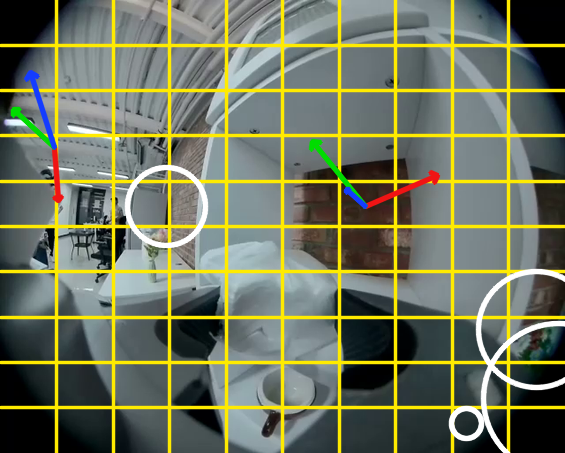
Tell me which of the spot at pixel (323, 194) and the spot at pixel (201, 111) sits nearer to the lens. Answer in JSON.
{"value": "spot at pixel (323, 194)"}

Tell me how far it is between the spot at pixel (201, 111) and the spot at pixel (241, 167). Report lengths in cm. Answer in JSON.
{"value_cm": 196.9}

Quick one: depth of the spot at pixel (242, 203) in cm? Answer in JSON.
{"value_cm": 20.4}

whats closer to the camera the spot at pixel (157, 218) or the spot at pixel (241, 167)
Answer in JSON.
{"value": "spot at pixel (241, 167)"}

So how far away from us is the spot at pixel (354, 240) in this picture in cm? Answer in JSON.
{"value_cm": 31.5}

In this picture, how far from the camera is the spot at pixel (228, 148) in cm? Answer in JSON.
{"value_cm": 17.6}

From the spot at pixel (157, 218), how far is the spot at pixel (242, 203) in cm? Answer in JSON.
{"value_cm": 208.0}

